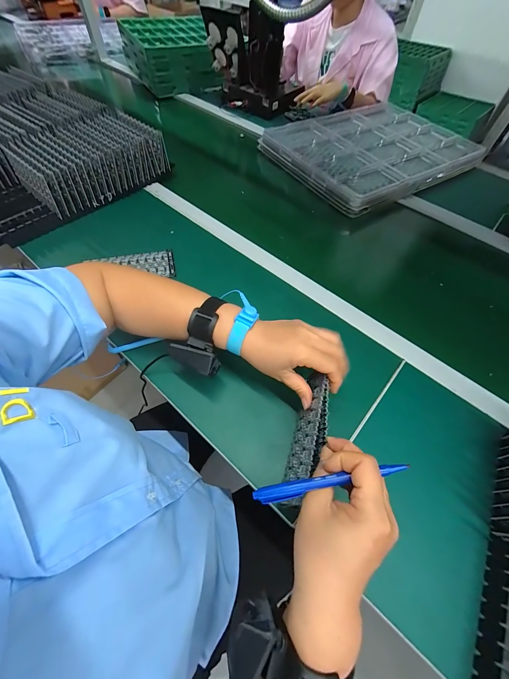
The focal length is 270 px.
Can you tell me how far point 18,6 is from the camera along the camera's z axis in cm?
141.7

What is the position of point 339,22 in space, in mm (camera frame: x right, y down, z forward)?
(302, -1127, 971)

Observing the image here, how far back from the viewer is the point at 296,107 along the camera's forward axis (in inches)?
36.86

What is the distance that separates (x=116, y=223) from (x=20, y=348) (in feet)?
1.45

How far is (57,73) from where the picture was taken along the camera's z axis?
1172 millimetres

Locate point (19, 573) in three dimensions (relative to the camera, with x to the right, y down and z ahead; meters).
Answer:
(-0.130, 0.130, 0.151)

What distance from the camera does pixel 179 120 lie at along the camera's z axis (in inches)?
40.53

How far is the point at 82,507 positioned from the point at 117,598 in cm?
6.3

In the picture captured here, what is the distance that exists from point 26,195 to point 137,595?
0.75m

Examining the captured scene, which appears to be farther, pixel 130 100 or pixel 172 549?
pixel 130 100

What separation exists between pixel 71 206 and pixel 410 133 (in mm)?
991

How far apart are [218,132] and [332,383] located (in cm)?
111.6

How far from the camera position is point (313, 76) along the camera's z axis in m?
1.09

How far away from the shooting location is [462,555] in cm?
31.2

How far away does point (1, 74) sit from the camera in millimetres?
754

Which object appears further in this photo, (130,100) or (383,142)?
(130,100)

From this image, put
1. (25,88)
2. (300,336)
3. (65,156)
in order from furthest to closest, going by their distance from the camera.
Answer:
(25,88) > (65,156) > (300,336)

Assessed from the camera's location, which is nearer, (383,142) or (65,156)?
(65,156)

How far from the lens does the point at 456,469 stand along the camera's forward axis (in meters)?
0.37

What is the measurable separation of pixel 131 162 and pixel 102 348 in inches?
23.73

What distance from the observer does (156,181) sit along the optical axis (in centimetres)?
68.3

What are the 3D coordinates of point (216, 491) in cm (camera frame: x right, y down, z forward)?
(-7.3, 28.8, 51.8)

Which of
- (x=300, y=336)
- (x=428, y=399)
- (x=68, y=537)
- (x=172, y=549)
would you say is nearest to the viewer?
(x=68, y=537)
